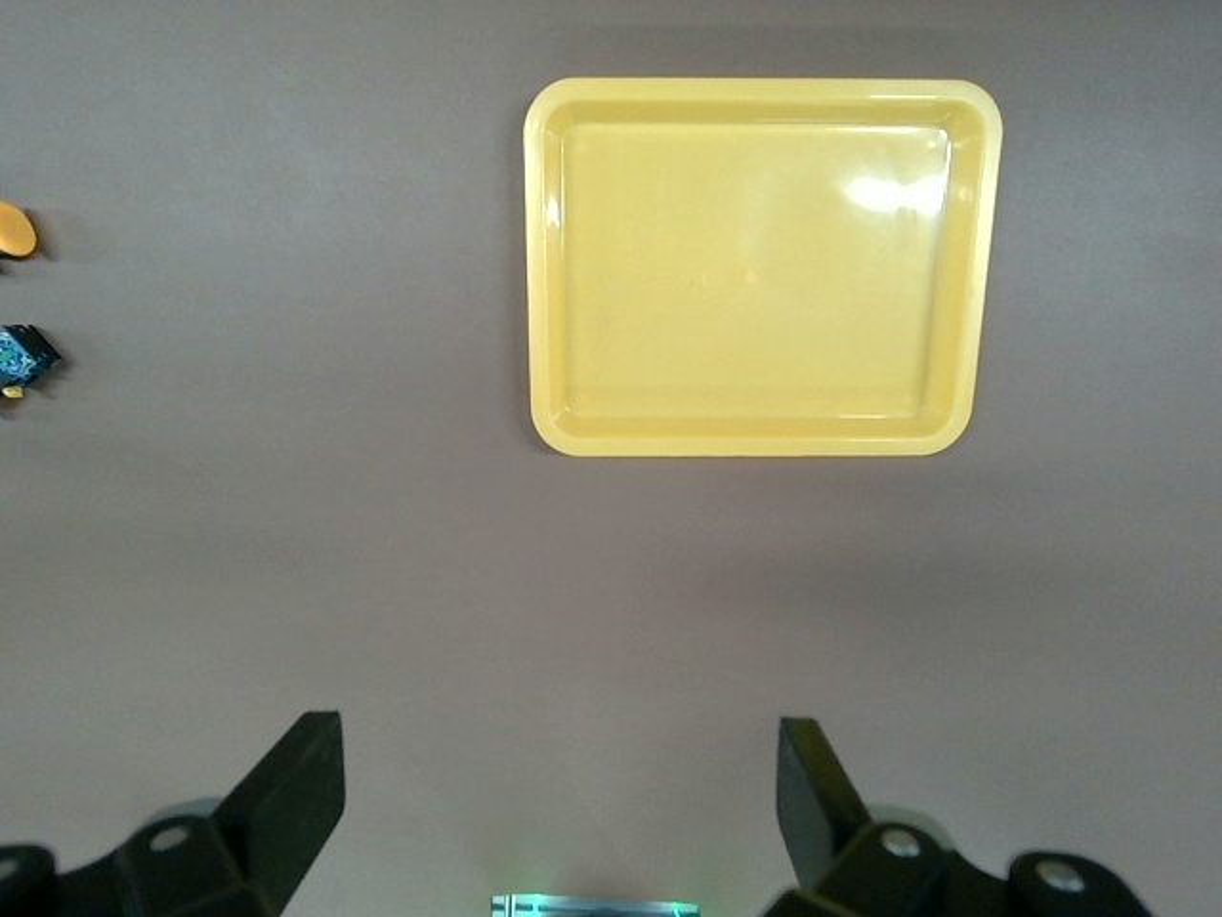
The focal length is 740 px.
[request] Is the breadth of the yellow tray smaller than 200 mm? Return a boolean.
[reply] False
